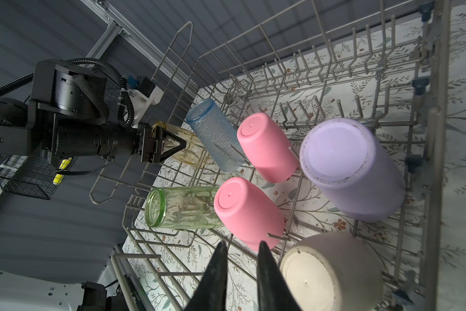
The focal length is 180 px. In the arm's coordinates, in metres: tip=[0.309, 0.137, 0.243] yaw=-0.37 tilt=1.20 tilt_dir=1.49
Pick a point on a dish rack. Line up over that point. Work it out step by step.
Dish rack: pixel (438, 159)
Spot straight below the gripper: (298, 264)
Error right in the picture ≈ 0.113 m
Error up in the picture ≈ 0.048 m
Picture right, in the arm's axes = (cos(yaw), sin(yaw)) = (cos(-0.37), sin(-0.37)) = (0.932, -0.362)
Picture up, in the arm's axes = (-sin(yaw), cos(yaw)) = (0.362, 0.932)
Move = error right × picture right + error up × picture up = 0.113 × (0.932, -0.362) + 0.048 × (0.362, 0.932) = (0.123, 0.004) m
Goal = tip + move = (0.309, 0.137) + (0.123, 0.004) = (0.432, 0.141) m
Distance to move = √(0.123² + 0.004²) = 0.123 m
Already lined up (within 0.02 m)? 0.123 ≥ 0.02, so no
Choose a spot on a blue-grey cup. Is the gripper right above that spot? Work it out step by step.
Blue-grey cup: pixel (215, 136)
Spot straight below the gripper: (298, 264)
Error right in the picture ≈ -0.136 m
Error up in the picture ≈ 0.218 m
Picture right, in the arm's axes = (cos(yaw), sin(yaw)) = (cos(-0.37), sin(-0.37)) = (0.932, -0.362)
Picture up, in the arm's axes = (-sin(yaw), cos(yaw)) = (0.362, 0.932)
Move = error right × picture right + error up × picture up = -0.136 × (0.932, -0.362) + 0.218 × (0.362, 0.932) = (-0.048, 0.252) m
Goal = tip + move = (0.309, 0.137) + (-0.048, 0.252) = (0.261, 0.389) m
Distance to move = √((-0.048)² + 0.252²) = 0.257 m
Lined up (within 0.02 m)? 0.257 ≥ 0.02, so no
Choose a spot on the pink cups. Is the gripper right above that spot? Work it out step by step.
Pink cups: pixel (247, 212)
Spot straight below the gripper: (298, 264)
Error right in the picture ≈ -0.066 m
Error up in the picture ≈ 0.061 m
Picture right, in the arm's axes = (cos(yaw), sin(yaw)) = (cos(-0.37), sin(-0.37)) = (0.932, -0.362)
Picture up, in the arm's axes = (-sin(yaw), cos(yaw)) = (0.362, 0.932)
Move = error right × picture right + error up × picture up = -0.066 × (0.932, -0.362) + 0.061 × (0.362, 0.932) = (-0.039, 0.081) m
Goal = tip + move = (0.309, 0.137) + (-0.039, 0.081) = (0.270, 0.218) m
Distance to move = √((-0.039)² + 0.081²) = 0.090 m
Lined up (within 0.02 m)? 0.090 ≥ 0.02, so no
